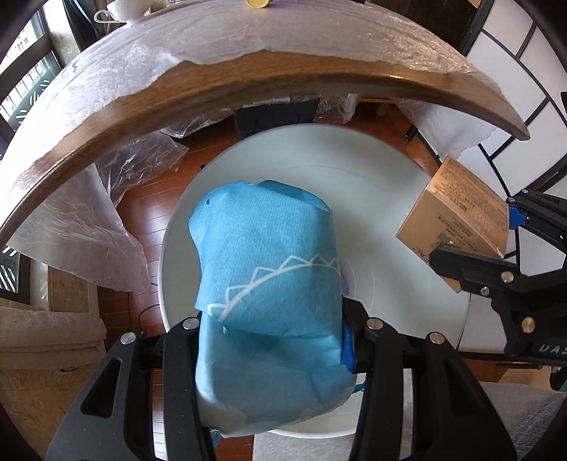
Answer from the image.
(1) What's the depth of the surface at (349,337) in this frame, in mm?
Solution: 73 mm
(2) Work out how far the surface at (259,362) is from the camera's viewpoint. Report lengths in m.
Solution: 0.065 m
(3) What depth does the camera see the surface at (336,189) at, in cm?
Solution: 20.8 cm
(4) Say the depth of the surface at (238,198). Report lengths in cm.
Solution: 8.5 cm
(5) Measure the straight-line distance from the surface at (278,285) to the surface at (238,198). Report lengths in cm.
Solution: 3.7 cm
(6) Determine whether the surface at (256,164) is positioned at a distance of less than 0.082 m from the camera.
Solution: no
